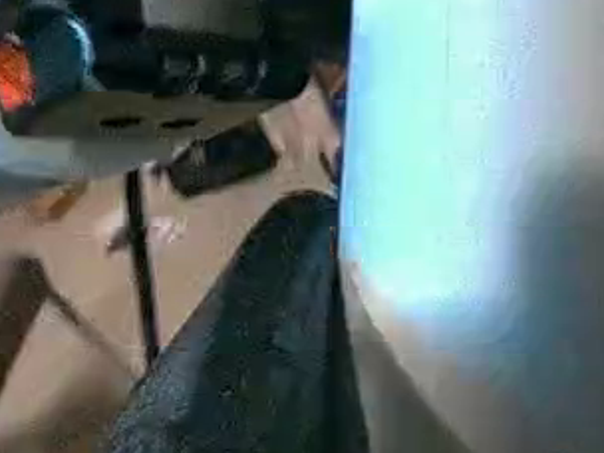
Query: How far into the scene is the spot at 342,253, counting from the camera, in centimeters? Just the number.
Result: 8.8
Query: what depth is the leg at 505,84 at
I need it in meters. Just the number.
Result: 0.078
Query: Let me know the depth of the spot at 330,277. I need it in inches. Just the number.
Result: 3.5
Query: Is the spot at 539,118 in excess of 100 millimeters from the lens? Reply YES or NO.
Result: NO
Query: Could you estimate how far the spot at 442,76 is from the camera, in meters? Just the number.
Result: 0.081
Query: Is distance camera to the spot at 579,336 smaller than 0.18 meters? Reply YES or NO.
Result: YES
